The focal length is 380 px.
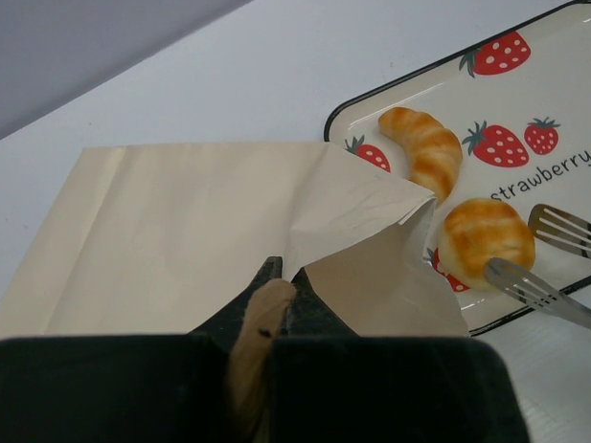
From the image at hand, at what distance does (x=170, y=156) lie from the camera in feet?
1.335

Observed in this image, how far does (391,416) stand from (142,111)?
497 millimetres

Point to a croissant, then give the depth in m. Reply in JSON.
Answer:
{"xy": [423, 148], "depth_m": 0.350}

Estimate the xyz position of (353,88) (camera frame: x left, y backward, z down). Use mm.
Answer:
(-67, -427, -152)

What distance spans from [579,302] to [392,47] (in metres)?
0.328

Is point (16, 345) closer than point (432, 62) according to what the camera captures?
Yes

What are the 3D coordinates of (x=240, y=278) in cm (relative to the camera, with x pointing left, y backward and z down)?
(4.9, -33.8, 5.2)

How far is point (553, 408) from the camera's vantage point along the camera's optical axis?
0.984ft

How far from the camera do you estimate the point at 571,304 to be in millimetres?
318

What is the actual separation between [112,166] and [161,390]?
1.429ft

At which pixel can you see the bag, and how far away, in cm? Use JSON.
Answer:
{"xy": [206, 215], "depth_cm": 36.8}

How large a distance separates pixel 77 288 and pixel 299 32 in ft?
1.261

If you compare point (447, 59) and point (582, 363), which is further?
point (447, 59)

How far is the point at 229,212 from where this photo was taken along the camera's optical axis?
36.7cm

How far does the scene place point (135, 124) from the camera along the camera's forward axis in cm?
45.6

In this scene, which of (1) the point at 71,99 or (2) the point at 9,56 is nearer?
(2) the point at 9,56

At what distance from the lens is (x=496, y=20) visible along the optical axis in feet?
1.404

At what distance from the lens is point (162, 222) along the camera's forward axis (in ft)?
1.220

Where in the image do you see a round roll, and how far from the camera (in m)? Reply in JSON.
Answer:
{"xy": [486, 237], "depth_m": 0.303}

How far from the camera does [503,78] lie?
40.1cm
